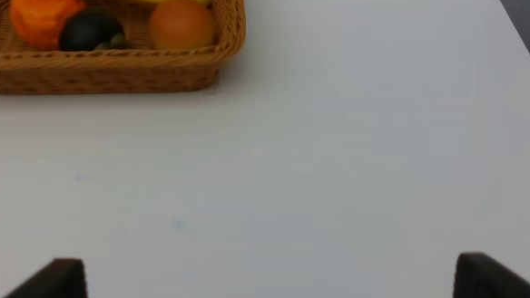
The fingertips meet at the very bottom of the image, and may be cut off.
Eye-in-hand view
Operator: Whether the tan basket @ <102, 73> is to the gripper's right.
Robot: No
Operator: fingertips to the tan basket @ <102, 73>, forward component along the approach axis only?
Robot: Something like 0.388m.
